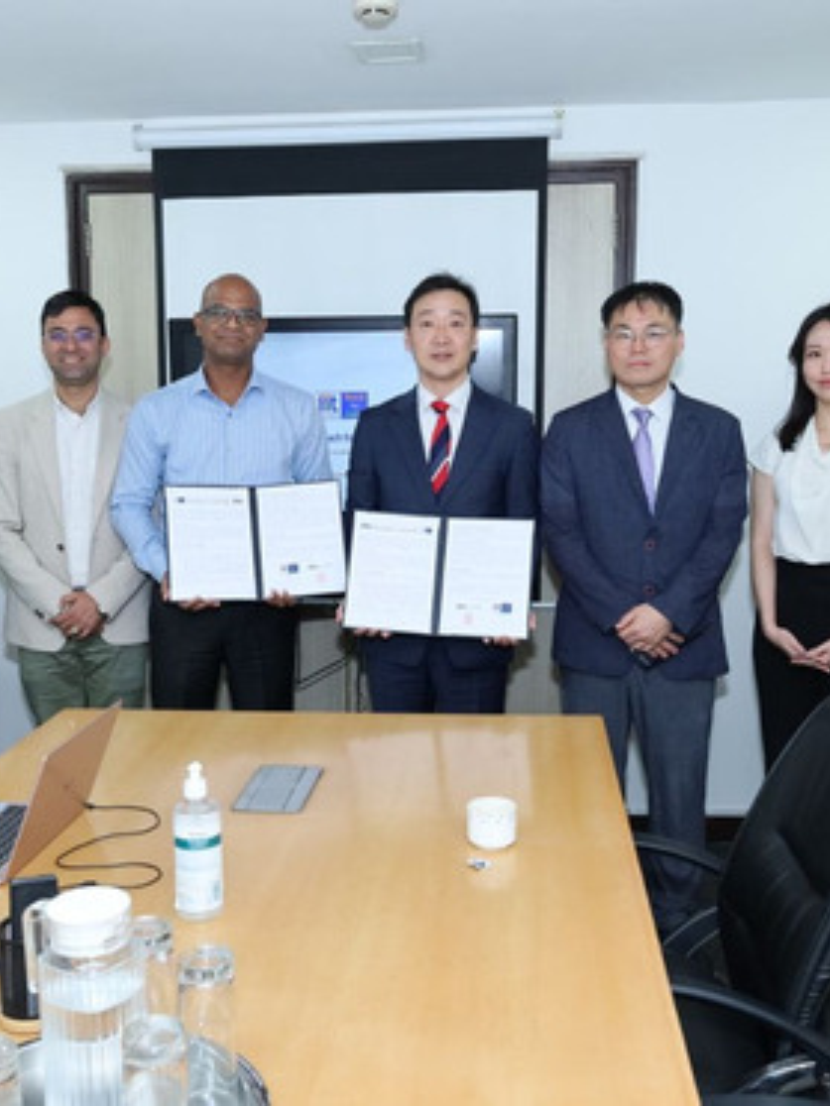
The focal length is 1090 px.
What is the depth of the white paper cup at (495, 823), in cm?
186.4
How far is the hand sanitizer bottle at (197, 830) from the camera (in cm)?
159.9
